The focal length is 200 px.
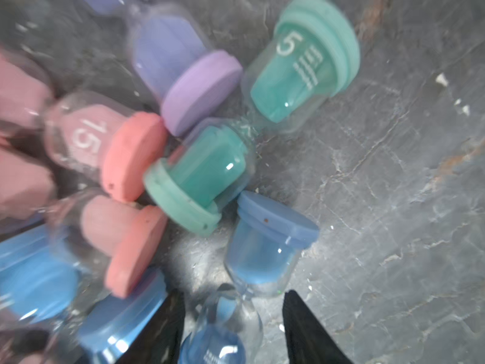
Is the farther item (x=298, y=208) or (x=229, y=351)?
(x=298, y=208)

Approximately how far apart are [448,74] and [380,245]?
0.106 m

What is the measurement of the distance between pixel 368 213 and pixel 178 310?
12.4cm

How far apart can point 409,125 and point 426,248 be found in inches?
3.11

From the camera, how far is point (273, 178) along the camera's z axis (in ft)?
0.418

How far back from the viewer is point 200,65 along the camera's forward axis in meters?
0.081

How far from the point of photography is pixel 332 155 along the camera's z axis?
0.128 m

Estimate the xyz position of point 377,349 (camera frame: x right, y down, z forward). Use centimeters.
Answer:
(9.8, 11.4, 14.9)

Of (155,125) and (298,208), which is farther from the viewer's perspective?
(298,208)

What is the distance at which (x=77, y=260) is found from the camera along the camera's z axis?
0.319 feet

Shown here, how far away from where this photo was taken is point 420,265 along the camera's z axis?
14.2cm

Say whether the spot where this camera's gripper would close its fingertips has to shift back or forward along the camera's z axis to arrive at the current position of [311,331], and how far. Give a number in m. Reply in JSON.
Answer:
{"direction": "back", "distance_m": 0.027}

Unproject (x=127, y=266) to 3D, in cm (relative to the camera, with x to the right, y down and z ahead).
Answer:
(-5.1, 3.5, 8.9)

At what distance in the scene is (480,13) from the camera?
123 mm

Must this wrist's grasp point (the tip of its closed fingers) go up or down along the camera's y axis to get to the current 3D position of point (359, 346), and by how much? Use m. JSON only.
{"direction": "down", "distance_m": 0.059}

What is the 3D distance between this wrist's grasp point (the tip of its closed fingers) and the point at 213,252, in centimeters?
4.1

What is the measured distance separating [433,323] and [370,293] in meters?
0.055

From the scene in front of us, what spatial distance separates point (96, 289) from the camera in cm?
13.0

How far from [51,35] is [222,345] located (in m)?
0.179

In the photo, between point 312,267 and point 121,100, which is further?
point 312,267

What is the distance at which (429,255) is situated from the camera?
0.465 feet

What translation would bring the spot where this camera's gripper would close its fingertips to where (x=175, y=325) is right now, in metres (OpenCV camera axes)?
(-0.026, 0.003, -0.013)

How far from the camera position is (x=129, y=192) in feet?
0.311

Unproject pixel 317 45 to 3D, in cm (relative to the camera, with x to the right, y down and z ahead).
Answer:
(3.0, -5.1, 8.3)

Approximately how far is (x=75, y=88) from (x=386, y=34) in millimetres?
182

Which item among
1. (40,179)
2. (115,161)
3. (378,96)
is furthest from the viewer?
(378,96)

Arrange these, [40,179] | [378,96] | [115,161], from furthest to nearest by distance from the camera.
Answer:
1. [378,96]
2. [40,179]
3. [115,161]
